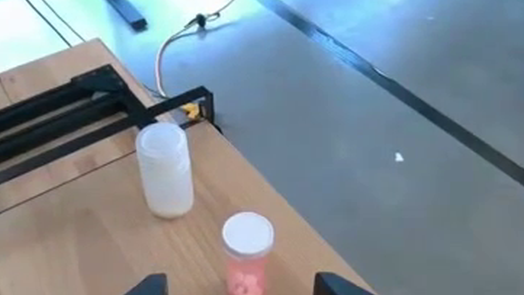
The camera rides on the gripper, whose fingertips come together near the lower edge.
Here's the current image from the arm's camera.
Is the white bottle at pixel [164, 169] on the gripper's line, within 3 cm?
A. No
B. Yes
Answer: A
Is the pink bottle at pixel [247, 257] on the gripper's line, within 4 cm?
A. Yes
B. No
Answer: B
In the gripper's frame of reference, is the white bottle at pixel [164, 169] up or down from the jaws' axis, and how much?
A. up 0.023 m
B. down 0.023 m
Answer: B
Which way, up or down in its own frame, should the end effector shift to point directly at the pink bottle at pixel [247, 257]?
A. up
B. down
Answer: B
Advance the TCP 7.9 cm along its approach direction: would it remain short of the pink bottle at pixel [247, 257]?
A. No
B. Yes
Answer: B
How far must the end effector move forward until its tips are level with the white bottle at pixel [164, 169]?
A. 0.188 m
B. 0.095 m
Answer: A
